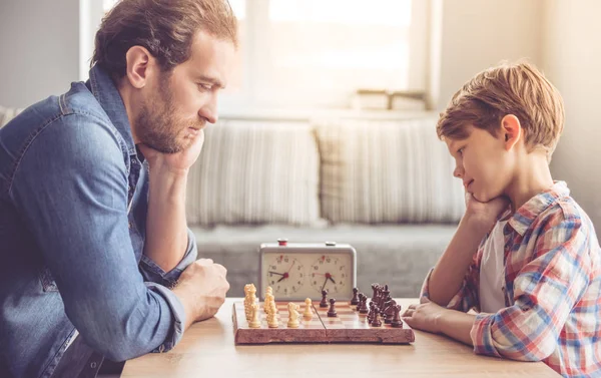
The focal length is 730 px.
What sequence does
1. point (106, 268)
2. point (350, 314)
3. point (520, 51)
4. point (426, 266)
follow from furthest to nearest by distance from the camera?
1. point (520, 51)
2. point (426, 266)
3. point (350, 314)
4. point (106, 268)

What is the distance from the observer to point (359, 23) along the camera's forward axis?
458 cm

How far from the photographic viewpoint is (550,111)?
5.49ft

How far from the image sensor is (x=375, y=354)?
1.37m

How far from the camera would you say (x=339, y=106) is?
4.63 m

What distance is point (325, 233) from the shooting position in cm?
376

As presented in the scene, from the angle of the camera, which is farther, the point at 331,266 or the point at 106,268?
the point at 331,266

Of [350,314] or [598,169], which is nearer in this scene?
[350,314]

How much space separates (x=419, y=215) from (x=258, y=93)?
1331 mm

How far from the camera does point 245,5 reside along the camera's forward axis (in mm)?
4516

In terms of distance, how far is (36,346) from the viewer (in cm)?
157

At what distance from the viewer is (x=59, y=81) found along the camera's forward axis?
426 centimetres

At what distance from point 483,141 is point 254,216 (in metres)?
2.28

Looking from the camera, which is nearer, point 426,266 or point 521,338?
point 521,338

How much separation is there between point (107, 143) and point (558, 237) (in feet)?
3.00

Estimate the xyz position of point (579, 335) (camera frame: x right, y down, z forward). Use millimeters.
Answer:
(577, 303, 1516)

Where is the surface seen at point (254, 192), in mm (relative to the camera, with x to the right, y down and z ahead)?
(-240, 16, 3863)

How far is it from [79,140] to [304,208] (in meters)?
2.57

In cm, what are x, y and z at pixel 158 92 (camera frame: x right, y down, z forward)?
(-32, -22, 168)

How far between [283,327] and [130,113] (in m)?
0.63

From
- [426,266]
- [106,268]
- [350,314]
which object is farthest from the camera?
[426,266]

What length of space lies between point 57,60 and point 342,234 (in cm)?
195

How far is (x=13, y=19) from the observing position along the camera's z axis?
418cm
